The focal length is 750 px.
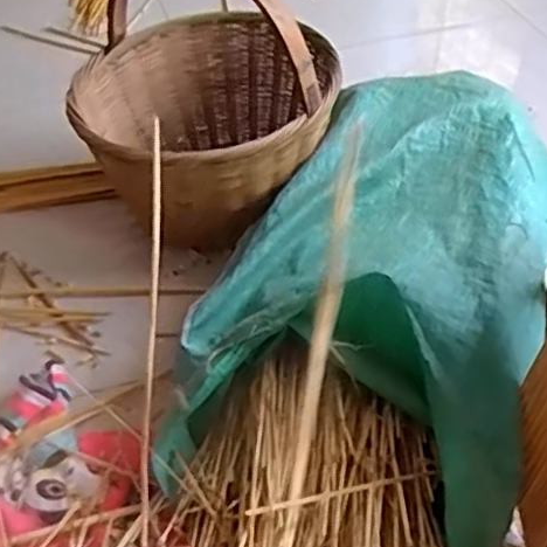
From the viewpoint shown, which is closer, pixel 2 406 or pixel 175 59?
pixel 2 406

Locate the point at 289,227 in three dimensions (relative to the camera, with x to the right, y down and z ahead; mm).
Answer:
(23, -66, 1087)

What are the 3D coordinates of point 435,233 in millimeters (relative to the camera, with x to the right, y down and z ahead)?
(223, -55, 1040)

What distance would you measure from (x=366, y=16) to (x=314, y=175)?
4.059 ft

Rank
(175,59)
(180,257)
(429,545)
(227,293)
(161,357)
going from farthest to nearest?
(175,59), (180,257), (161,357), (227,293), (429,545)

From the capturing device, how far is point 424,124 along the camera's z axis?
117.9cm

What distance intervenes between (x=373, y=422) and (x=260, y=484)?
0.481 feet

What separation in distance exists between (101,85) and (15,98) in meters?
0.400

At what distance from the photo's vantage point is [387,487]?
0.770 m

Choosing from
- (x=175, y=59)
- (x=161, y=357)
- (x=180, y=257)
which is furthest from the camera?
(x=175, y=59)

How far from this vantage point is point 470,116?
1188mm

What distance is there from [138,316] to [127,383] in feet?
0.431

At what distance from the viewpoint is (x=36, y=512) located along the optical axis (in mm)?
894

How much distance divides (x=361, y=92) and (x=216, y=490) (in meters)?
0.725

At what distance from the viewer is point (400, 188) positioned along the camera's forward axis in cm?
112.6

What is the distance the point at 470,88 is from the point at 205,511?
805 mm

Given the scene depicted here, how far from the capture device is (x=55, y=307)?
1180 mm

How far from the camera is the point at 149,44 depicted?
4.369ft

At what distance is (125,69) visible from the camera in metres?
1.319

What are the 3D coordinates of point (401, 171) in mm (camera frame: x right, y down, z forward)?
(192, -152, 1138)

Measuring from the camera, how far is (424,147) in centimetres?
116.0

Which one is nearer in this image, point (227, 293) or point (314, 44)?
point (227, 293)

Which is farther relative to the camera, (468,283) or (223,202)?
(223,202)
